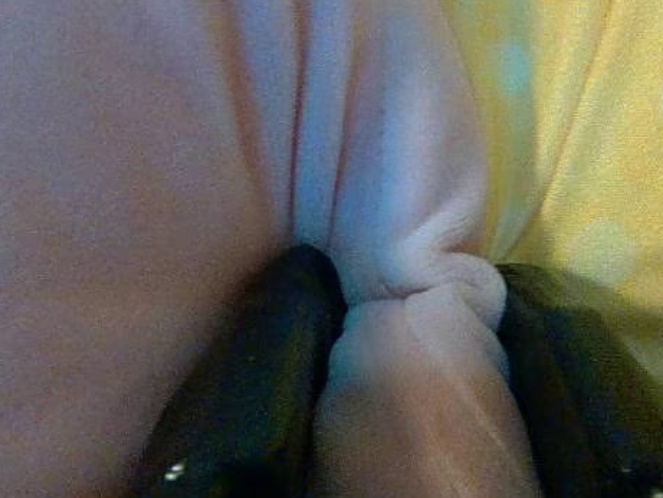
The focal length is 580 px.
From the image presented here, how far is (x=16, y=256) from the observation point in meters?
0.065

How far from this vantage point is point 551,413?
0.067 meters

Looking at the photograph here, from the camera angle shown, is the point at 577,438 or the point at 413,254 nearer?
the point at 577,438

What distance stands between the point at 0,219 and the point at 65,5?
0.085ft

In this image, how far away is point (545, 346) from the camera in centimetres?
7.1

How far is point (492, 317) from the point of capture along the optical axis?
84mm

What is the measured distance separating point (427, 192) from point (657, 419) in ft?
0.141

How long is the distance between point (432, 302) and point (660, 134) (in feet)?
0.142

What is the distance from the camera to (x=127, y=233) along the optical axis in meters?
0.072

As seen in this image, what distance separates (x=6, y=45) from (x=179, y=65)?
0.019m

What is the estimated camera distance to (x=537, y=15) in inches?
3.65

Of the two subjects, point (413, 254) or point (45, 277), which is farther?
point (413, 254)

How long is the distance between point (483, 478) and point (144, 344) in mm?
43

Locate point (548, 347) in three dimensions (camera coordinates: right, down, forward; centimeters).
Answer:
(2.7, 1.2, 7.1)

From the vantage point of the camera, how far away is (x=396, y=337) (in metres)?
0.079

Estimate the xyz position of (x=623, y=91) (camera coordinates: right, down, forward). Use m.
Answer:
(0.045, -0.024, 0.086)

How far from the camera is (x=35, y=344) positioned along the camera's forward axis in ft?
0.216

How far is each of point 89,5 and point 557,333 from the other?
69 millimetres

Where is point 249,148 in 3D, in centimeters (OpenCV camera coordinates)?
(-1.2, -1.5, 8.6)

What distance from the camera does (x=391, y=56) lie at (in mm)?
86

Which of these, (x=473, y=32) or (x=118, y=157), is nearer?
(x=118, y=157)
